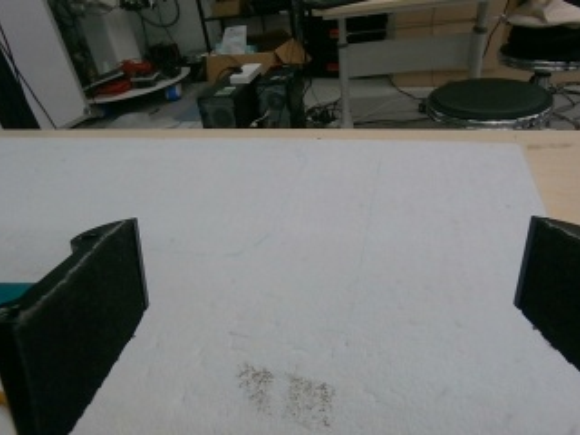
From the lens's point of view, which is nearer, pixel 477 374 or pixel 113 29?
pixel 477 374

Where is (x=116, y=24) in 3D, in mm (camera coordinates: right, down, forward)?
(-1252, -1398, 2823)

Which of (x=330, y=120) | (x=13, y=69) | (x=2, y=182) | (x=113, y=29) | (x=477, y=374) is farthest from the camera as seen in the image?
(x=113, y=29)

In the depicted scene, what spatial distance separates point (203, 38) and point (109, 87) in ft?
3.01

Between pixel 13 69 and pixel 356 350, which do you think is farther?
pixel 13 69

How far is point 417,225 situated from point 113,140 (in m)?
0.41

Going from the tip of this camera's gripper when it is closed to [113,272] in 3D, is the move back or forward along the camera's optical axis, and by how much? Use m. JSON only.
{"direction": "back", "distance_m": 0.036}

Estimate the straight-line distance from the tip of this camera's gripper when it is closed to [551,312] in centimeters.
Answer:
5.7

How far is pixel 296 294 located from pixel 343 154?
19.3cm

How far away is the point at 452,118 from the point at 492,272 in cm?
91.8

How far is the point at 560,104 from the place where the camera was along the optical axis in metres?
2.10

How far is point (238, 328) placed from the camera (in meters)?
0.23

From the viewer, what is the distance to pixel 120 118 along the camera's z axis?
2723mm

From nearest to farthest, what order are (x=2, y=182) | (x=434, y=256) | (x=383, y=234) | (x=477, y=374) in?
1. (x=477, y=374)
2. (x=434, y=256)
3. (x=383, y=234)
4. (x=2, y=182)

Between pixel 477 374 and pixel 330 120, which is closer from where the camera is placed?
pixel 477 374

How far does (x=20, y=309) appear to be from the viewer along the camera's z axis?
5.6 cm

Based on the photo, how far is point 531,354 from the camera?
19.6 centimetres

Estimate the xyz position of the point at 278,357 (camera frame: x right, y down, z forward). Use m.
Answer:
(-0.006, 0.075, 0.212)

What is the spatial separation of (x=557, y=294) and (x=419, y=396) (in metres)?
0.12

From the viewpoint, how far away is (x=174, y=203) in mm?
359

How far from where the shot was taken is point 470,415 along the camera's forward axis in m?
0.17

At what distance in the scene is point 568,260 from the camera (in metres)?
0.08

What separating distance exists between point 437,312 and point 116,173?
355 millimetres

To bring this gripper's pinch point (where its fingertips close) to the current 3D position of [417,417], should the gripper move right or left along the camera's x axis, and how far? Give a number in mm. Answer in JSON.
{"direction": "right", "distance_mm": 49}

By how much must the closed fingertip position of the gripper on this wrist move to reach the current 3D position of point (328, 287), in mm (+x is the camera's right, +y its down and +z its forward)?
(16, 38, 138)

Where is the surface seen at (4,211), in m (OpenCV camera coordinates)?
(-0.283, -0.006, 0.386)

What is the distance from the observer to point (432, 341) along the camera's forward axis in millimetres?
208
